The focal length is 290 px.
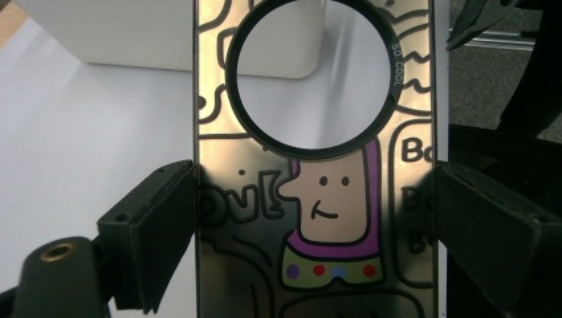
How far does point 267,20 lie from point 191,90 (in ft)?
0.37

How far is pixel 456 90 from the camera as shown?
91.9cm

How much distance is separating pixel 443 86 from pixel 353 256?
224 millimetres

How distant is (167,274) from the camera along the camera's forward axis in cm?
6.9

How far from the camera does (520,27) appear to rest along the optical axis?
0.97m

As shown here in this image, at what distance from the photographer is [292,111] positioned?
25.5 centimetres

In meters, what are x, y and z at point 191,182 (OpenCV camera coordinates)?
(-0.027, 0.007, 0.085)

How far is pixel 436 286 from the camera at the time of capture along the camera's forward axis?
0.278ft

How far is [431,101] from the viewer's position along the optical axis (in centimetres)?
8.5

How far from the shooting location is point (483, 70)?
93.8 cm

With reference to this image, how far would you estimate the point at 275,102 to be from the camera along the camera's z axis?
26.2 cm

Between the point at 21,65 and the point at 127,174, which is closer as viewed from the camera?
the point at 127,174

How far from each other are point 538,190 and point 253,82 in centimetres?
28.0

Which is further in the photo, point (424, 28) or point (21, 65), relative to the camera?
point (21, 65)

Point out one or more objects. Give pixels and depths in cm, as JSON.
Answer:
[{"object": "case", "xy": [314, 174], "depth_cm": 8.5}]

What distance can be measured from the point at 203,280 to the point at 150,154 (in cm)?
19.5

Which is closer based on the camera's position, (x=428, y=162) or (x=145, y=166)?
(x=428, y=162)

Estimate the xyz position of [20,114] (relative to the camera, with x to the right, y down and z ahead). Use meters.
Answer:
(-0.268, -0.046, 0.294)
